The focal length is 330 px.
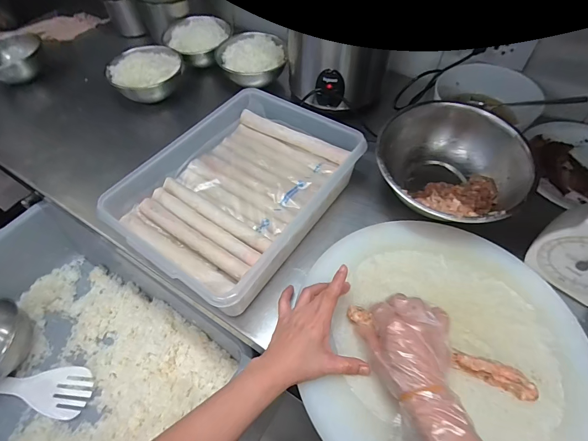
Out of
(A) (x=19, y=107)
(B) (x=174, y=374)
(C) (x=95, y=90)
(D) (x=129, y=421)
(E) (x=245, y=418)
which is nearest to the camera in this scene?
(E) (x=245, y=418)

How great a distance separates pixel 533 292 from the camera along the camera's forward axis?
471mm

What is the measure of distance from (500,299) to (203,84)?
2.608 ft

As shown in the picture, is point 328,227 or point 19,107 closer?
point 328,227

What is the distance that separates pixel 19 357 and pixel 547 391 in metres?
0.868

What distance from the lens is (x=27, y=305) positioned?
72.6 cm

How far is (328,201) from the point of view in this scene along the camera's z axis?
0.556 meters

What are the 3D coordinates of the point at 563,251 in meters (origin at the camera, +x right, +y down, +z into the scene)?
(0.361, 0.041, 0.463)

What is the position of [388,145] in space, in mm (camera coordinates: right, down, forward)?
(159, -128, 575)

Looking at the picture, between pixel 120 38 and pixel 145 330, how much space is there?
863mm

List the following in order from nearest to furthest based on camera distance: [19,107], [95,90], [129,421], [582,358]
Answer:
[582,358]
[129,421]
[95,90]
[19,107]

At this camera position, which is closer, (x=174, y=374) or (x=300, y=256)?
(x=300, y=256)

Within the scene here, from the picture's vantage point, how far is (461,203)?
0.506 meters

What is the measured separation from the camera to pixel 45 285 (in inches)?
29.78

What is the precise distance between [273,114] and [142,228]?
0.316 m

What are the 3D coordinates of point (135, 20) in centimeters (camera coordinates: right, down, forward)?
(-45.6, -57.3, 93.9)

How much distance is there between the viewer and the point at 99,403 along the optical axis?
0.640 meters

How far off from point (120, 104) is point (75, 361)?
0.574 meters

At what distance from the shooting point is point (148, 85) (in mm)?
719

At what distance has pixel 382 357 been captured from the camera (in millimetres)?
378

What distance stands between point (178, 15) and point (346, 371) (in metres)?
0.910

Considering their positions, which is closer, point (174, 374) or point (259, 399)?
point (259, 399)

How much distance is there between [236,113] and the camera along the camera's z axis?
61.7 cm
